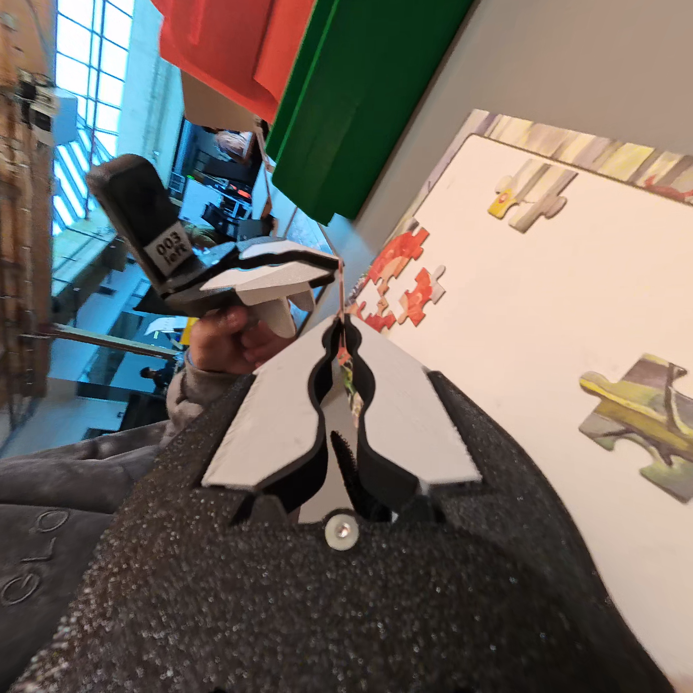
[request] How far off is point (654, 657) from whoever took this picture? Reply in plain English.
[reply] Its depth is about 3.3 inches.
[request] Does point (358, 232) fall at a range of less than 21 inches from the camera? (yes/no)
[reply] Yes
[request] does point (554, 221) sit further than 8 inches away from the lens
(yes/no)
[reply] No
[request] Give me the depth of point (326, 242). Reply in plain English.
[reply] Estimated at 15.5 inches.
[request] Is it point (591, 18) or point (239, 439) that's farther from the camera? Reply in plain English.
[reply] Point (591, 18).
